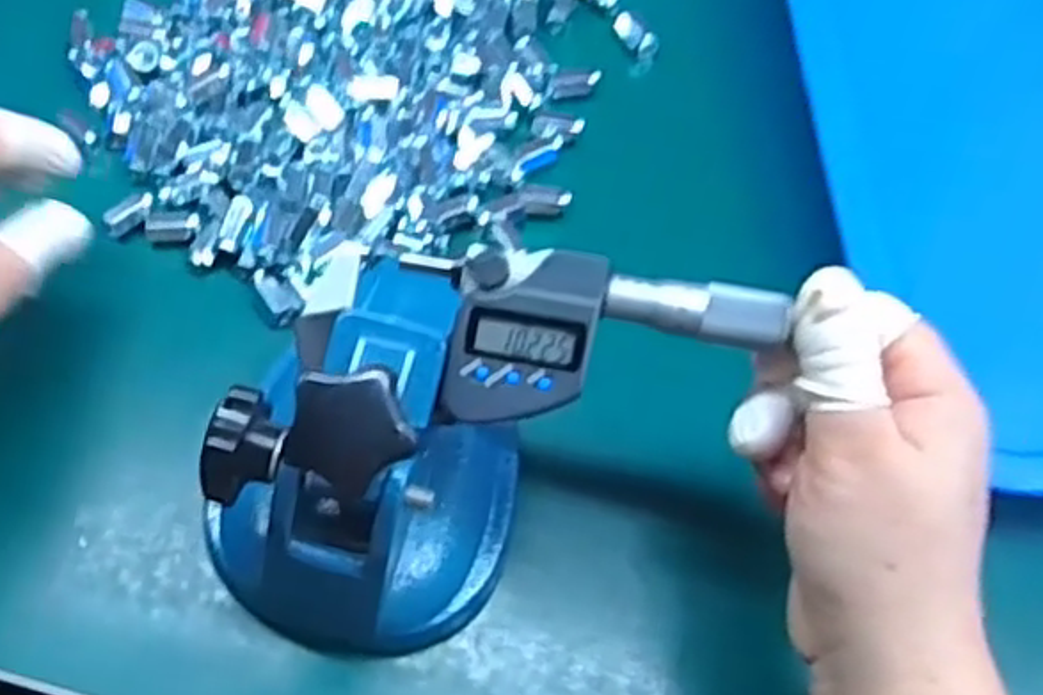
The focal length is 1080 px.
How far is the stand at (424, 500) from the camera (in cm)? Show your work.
Edges: (364, 261), (364, 659)
Actual size ≈ 12.5 cm
Apparent size = 659 − 261 = 398 px
Depth = focal length × actual size ÷ apparent size = 1080 × 12.5 ÷ 398 = 33.9 cm
